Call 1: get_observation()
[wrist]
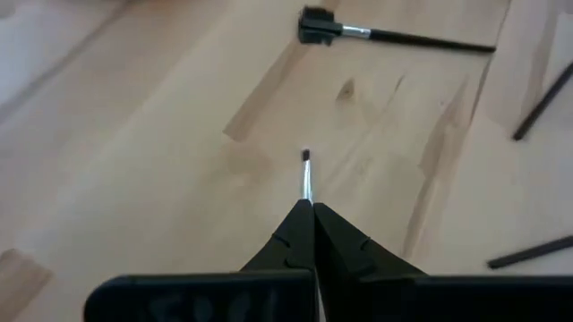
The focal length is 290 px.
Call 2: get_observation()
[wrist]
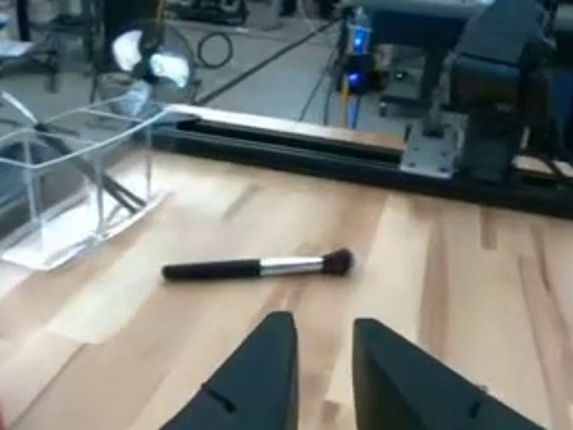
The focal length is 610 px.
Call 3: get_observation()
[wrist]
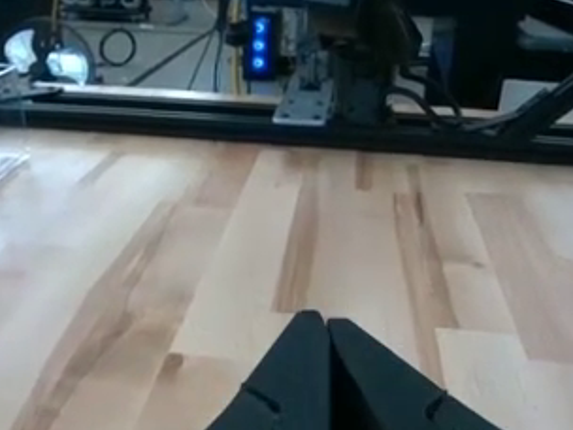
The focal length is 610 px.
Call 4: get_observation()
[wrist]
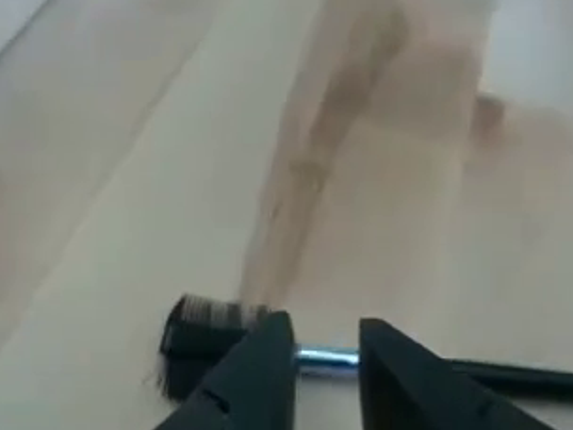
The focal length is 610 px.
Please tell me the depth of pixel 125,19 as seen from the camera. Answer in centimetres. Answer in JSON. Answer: {"result_cm": 20.0}
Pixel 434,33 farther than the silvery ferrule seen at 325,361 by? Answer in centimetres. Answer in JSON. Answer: {"result_cm": 7.4}
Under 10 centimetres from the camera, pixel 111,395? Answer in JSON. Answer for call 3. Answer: {"result": false}
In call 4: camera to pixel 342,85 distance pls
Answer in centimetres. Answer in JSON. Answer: {"result_cm": 18.7}
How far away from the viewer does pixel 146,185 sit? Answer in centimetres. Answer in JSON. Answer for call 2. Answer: {"result_cm": 52.5}
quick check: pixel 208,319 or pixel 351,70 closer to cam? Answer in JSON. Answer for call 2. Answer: {"result": "pixel 208,319"}
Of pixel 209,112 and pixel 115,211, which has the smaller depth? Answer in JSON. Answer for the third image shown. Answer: {"result": "pixel 115,211"}
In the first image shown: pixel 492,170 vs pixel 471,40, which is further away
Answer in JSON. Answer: {"result": "pixel 471,40"}
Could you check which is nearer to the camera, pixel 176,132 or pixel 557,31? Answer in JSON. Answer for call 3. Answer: {"result": "pixel 176,132"}
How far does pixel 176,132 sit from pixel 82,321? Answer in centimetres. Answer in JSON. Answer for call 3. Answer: {"result_cm": 30.6}
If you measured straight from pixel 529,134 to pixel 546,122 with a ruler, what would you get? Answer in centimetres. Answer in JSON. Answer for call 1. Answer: {"result_cm": 2.3}
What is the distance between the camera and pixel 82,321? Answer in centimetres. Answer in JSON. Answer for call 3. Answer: {"result_cm": 31.0}
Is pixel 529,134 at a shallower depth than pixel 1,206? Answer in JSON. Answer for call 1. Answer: {"result": false}
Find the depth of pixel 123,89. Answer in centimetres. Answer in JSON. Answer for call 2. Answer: {"result_cm": 315.7}
